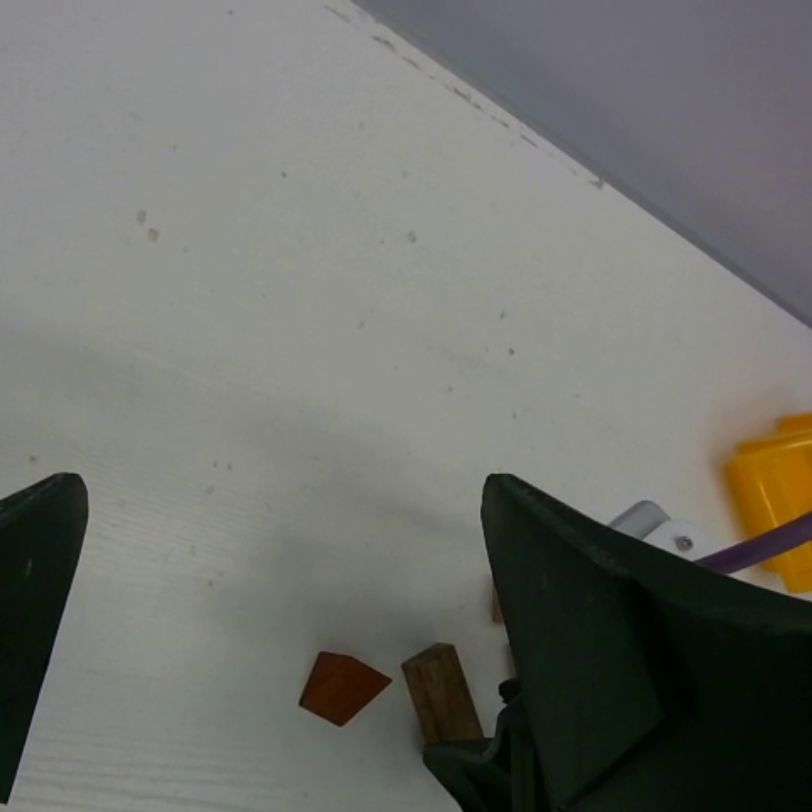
What does the reddish-brown block near [342, 685] measure across? Use millimetres. Answer in JSON.
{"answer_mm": 33}

depth of the reddish-brown block near [342, 685]
Use millimetres. Answer in JSON.
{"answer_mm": 335}

